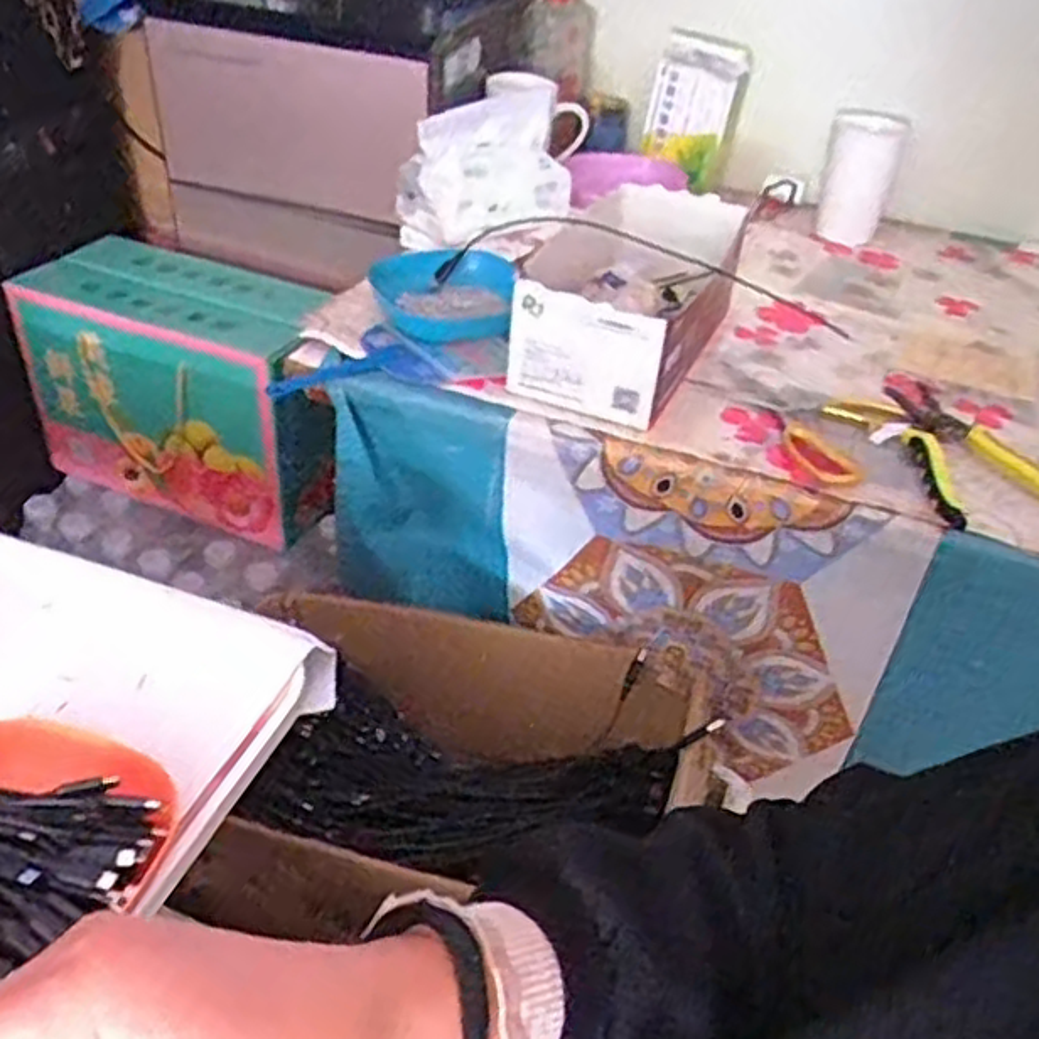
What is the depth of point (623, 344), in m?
0.791
